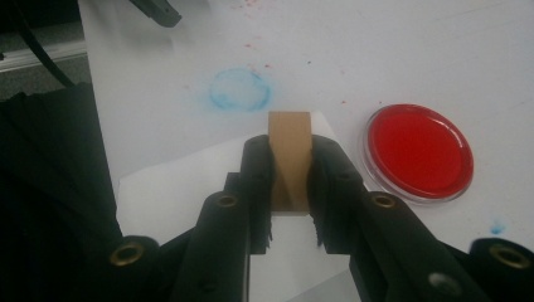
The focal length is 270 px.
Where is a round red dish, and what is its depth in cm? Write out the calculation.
Position in the image: (417, 155)
Edge pixels: (364, 153), (471, 153)
Span in the image = 471 − 364 = 107 px
Physical span ≈ 7.9 cm
Depth = focal length × physical span / span in the image = 270 × 7.9 / 107 = 19.9 cm
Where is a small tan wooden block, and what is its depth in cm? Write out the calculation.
Position in the image: (290, 123)
Edge pixels: (290, 112), (290, 210)
Span in the image = 210 − 112 = 98 px
Physical span ≈ 3.4 cm
Depth = focal length × physical span / span in the image = 270 × 3.4 / 98 = 9.4 cm
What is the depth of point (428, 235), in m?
0.059
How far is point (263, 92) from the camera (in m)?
0.223
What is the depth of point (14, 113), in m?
0.257
